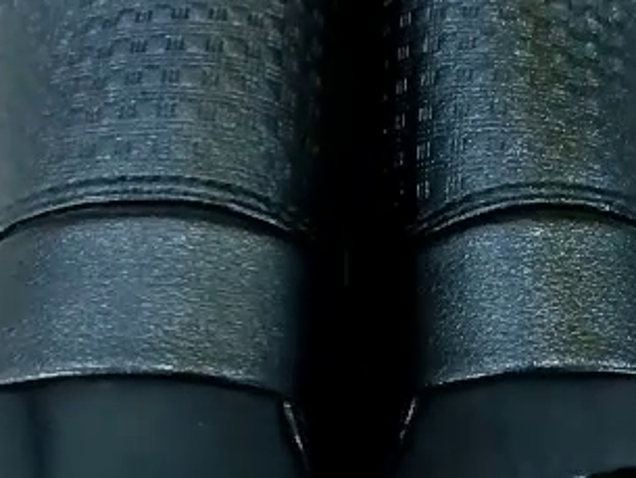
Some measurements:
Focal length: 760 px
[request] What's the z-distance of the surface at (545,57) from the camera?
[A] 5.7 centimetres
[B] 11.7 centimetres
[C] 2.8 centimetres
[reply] [B] 11.7 centimetres
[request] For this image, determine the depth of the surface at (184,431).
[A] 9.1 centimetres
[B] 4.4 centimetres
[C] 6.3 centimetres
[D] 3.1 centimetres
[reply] [A] 9.1 centimetres
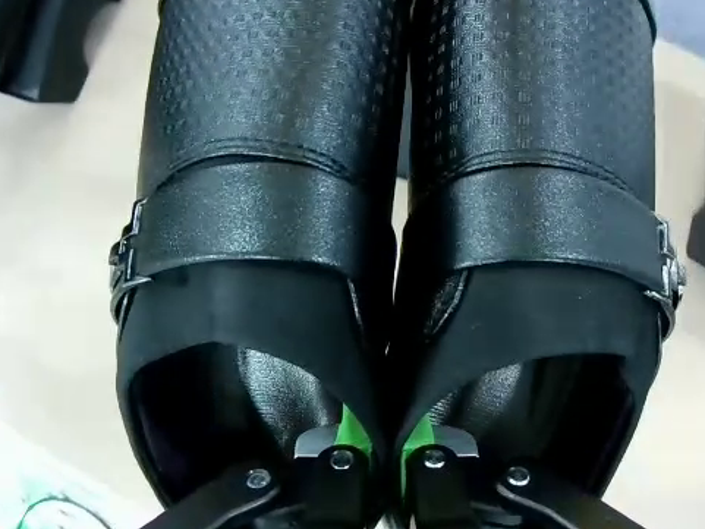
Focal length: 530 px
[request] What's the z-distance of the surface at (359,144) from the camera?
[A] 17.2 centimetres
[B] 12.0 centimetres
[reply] [B] 12.0 centimetres
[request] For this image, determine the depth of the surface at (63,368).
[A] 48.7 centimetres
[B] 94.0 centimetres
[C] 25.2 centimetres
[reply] [A] 48.7 centimetres
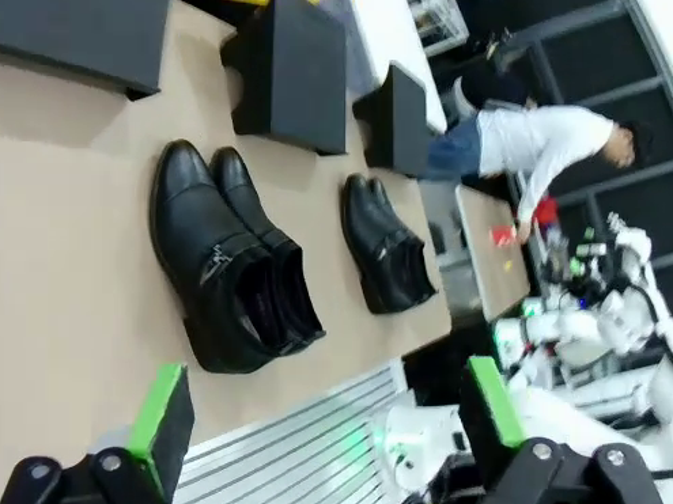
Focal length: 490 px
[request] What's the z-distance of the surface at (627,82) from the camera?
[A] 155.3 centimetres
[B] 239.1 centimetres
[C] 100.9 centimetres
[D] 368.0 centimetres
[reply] [D] 368.0 centimetres
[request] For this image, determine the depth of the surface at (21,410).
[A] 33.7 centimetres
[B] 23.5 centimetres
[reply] [A] 33.7 centimetres
